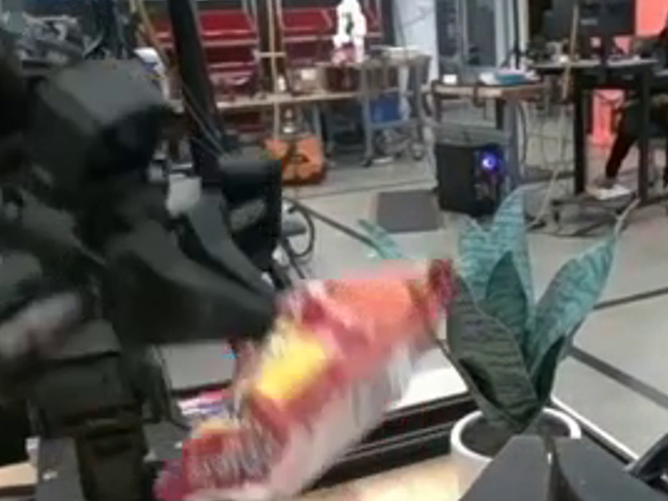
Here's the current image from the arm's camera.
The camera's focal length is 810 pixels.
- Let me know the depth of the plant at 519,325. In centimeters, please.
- 54.0 centimeters.
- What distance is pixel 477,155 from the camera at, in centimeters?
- 526.1 centimeters.
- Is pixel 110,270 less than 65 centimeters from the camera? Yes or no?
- Yes.
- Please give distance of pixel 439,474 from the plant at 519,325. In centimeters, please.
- 19.9 centimeters.
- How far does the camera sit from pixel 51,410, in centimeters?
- 63.6 centimeters.
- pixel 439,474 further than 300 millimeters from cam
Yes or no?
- Yes.
